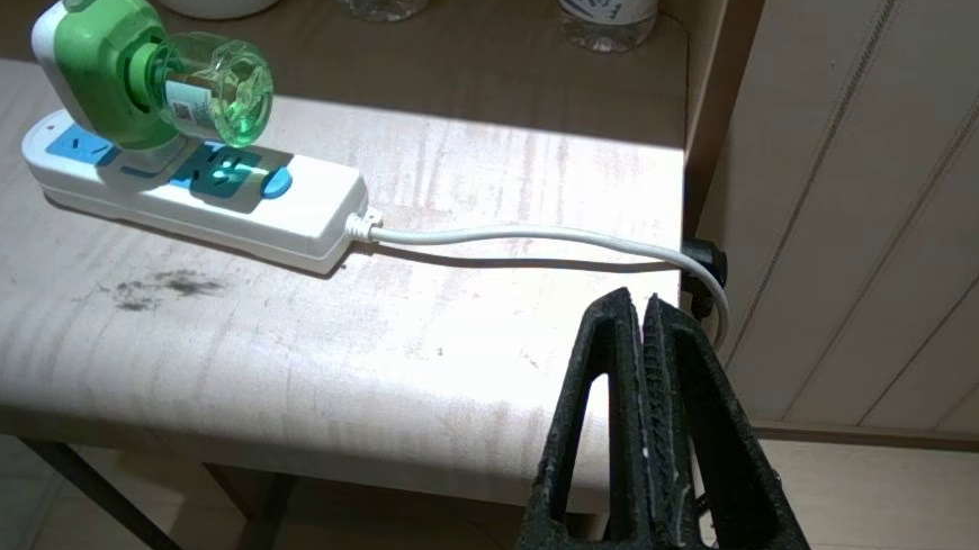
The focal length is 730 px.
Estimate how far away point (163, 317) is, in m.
0.359
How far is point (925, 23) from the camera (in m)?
0.572
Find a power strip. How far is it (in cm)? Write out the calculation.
Pixel: (257, 200)
Edges: (22, 146), (345, 223)
Size in pixels = sqrt((345 - 22)^2 + (223 - 146)^2) = 332 px
Physical size: about 16.8 cm
Depth = focal length * physical size / size in pixels = 730 * 16.8 / 332 = 36.9 cm
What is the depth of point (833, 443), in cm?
130.5
